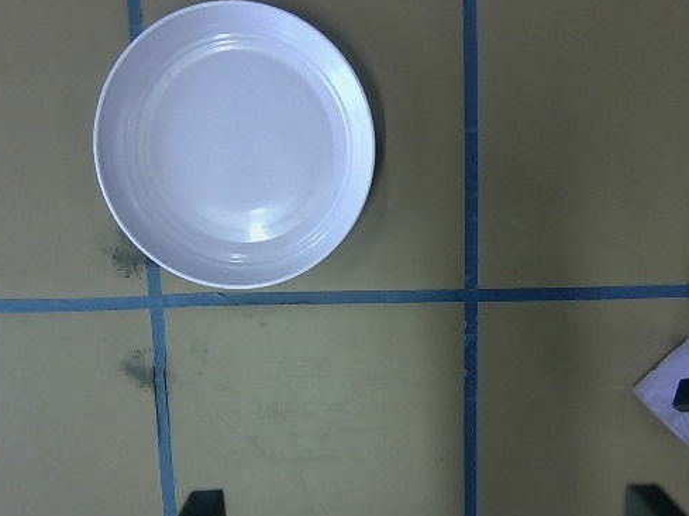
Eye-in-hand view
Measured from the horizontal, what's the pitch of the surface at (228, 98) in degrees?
3°
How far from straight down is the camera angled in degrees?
9°
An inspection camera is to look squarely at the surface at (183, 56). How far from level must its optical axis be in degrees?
64°
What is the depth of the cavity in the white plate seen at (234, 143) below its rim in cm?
2.1 cm
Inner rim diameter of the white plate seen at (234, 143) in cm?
18.9 cm
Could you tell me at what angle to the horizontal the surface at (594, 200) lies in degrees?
0°
